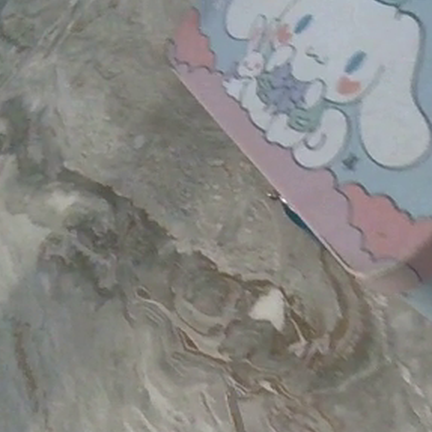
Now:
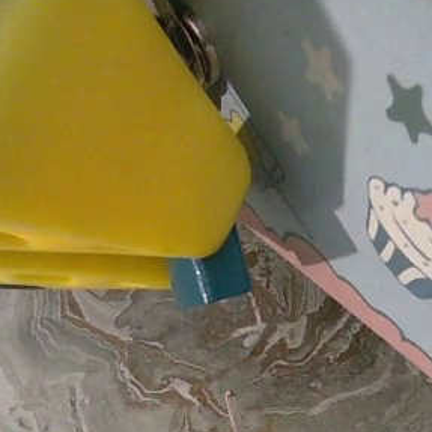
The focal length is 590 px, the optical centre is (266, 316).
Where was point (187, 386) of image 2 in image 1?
[268, 383]
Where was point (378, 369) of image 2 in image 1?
[370, 360]
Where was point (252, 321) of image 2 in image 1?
[297, 339]
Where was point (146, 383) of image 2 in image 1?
[245, 385]
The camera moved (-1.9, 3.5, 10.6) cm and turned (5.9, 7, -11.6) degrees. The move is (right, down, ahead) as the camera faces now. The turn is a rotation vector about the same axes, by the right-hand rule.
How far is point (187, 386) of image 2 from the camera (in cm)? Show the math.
Match in image 1: (268, 383)
Lens distortion: small
Corrected for the turn = (268, 383) rotated by (-5.9, -7, 11.6) degrees = (175, 438)
Shift in y = 438 - 386 = 52 px
Pixels from centre = 438 - 316 = 122 px
Depth = (focal length · move down - pixels from centre · move ahead) / shift = (590 · 3.5 - 122 · 10.6) / 52 = (2065 - 1293.2) / 52 = 771.8 / 52 = 14.8 cm
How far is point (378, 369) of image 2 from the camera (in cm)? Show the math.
Match in image 1: (370, 360)
Lens distortion: small
Corrected for the turn = (370, 360) rotated by (-5.9, -7, 11.6) degrees = (281, 433)
Shift in x = 281 - 378 = -97 px
Pixels from centre = 281 - 266 = 15 px
Depth = (focal length · move right - pixels from centre · move ahead) / shift = (590 · (-1.9) - 15 · 10.6) / (-97) = (-1121 - 159) / (-97) = -1280 / (-97) = 13.2 cm
